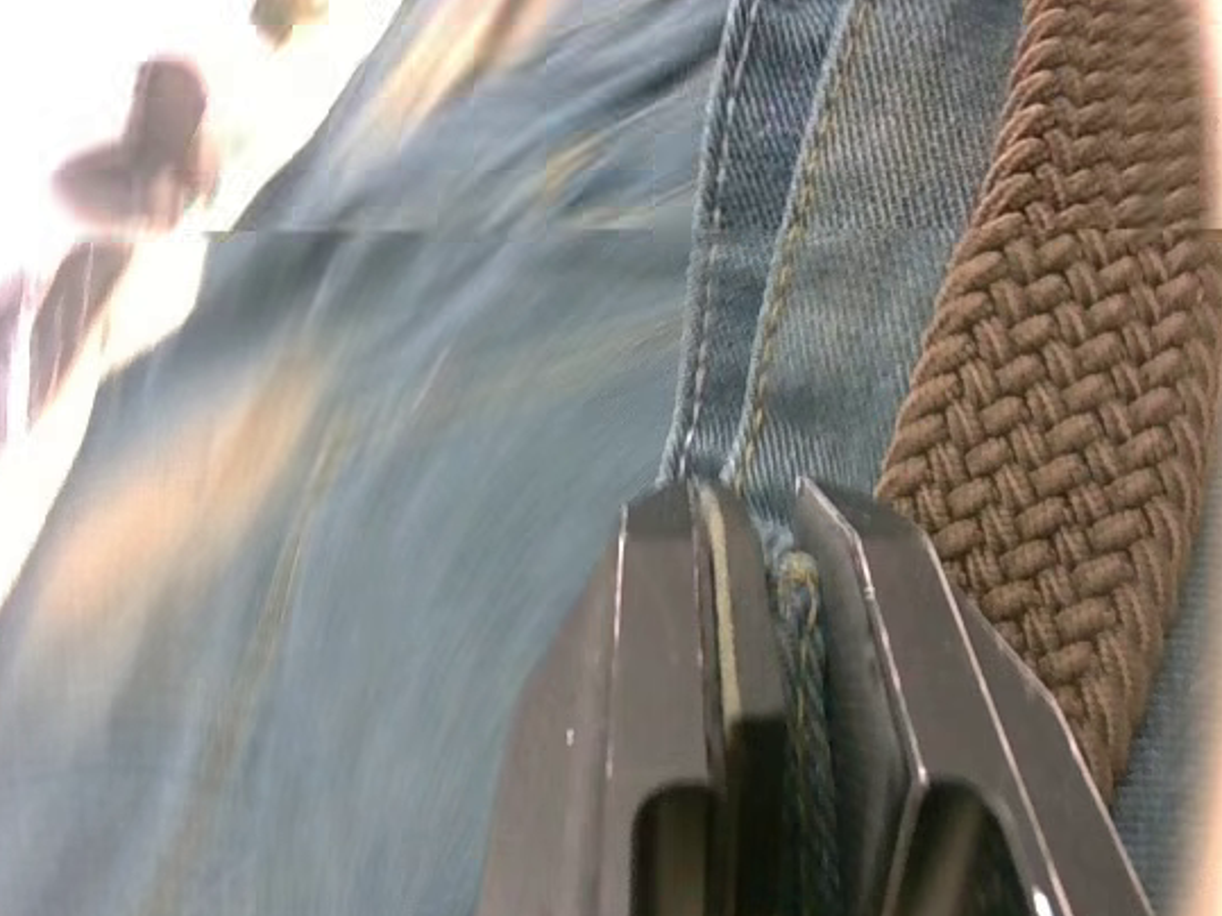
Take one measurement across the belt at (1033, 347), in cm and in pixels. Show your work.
Real size ≈ 3.0 cm
Edges: (930, 321), (1215, 395)
Size in the image = √((1215 − 930)² + (395 − 321)²) = 294 px
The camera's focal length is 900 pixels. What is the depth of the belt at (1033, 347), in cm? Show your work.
Distance from the camera = focal length × real size ÷ size in the image = 900 × 3.0 ÷ 294 = 9.2 cm
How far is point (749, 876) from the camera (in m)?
0.06
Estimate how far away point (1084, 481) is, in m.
0.09
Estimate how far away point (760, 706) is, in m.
0.06
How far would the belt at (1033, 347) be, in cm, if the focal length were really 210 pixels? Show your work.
Distance from the camera = focal length × real size ÷ size in the image = 210 × 3.0 ÷ 294 = 2.1 cm
